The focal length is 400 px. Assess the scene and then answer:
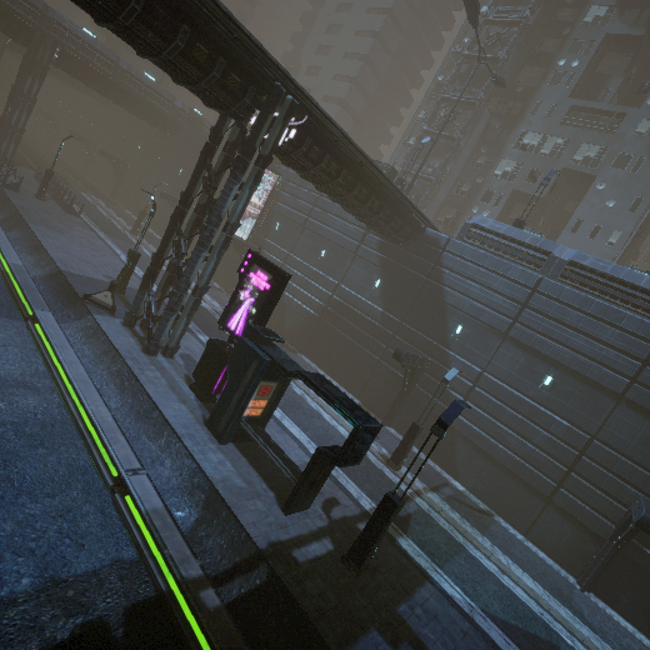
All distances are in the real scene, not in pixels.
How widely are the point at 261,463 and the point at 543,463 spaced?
14156 millimetres

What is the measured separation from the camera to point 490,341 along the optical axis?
2200 cm

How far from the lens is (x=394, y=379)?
81.7 feet

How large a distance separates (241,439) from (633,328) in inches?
717

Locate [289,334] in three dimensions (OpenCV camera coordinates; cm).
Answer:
(-269, 76, 3127)

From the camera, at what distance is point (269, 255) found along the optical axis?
112 feet

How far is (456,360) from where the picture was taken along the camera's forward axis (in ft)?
74.6

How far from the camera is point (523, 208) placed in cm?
3754

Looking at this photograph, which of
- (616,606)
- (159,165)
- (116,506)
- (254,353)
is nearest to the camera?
(116,506)

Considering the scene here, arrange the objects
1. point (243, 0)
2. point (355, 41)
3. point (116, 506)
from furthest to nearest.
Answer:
point (243, 0) → point (355, 41) → point (116, 506)

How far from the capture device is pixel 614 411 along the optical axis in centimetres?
1798

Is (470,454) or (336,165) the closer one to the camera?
(336,165)

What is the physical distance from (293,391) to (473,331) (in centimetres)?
1083

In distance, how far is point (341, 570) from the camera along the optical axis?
1099 cm

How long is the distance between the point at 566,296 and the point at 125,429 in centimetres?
2065

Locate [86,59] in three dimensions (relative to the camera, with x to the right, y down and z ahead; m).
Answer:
(-21.65, -24.25, 38.34)

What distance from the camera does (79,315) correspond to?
18.6 metres

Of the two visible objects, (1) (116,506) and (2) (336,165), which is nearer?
(1) (116,506)

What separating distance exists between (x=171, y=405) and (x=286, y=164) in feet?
40.5

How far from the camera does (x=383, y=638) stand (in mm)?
9529

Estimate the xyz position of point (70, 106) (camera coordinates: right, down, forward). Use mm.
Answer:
(-42803, -36810, 70905)

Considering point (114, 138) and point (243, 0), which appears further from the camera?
point (243, 0)

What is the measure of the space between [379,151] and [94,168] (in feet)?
136
